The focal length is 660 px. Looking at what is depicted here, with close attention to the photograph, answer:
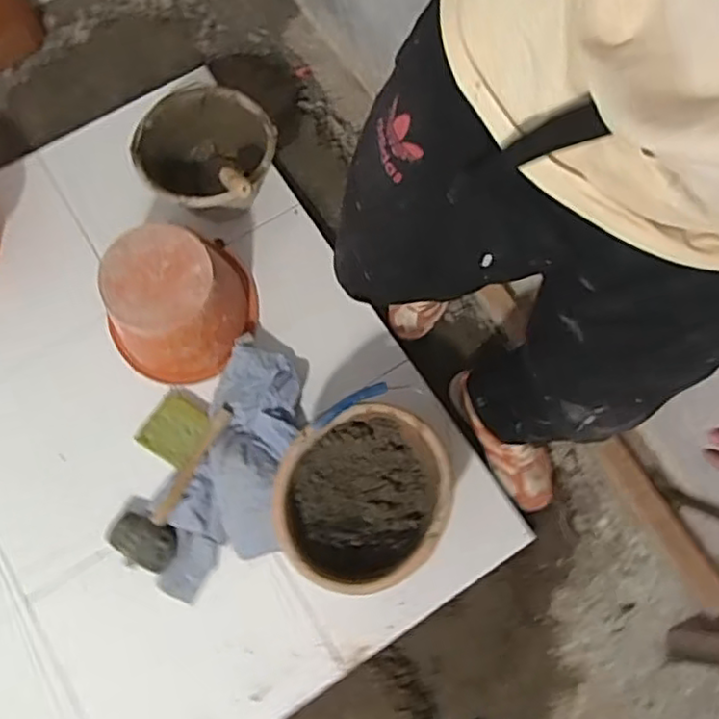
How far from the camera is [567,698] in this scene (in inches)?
45.78

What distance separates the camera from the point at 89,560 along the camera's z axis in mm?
1171

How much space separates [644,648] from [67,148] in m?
1.538

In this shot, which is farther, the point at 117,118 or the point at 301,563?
the point at 117,118

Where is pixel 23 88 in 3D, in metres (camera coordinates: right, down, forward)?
(-0.780, -0.630, 1.546)

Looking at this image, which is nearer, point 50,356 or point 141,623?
point 141,623

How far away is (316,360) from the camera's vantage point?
1279 mm

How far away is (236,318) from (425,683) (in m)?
0.729

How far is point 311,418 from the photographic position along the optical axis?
1257 millimetres

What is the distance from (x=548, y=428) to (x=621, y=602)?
485mm

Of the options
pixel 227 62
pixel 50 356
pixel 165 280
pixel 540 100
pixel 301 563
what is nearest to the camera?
pixel 540 100

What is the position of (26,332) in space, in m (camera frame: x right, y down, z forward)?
(-0.676, -0.055, 1.344)

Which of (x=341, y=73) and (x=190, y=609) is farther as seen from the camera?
(x=341, y=73)

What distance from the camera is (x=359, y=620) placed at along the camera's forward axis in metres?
1.138

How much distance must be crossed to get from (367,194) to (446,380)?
2.232ft

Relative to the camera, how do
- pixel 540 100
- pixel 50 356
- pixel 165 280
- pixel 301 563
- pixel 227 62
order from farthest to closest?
pixel 227 62, pixel 50 356, pixel 165 280, pixel 301 563, pixel 540 100

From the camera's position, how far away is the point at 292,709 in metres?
1.096

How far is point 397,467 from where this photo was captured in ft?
3.652

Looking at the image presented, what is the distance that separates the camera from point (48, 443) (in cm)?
127.3

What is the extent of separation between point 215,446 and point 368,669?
0.469 m

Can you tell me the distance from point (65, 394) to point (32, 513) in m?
0.243

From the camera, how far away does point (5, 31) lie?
5.121 ft

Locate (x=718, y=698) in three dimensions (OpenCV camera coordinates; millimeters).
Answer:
(649, 612, 1162)
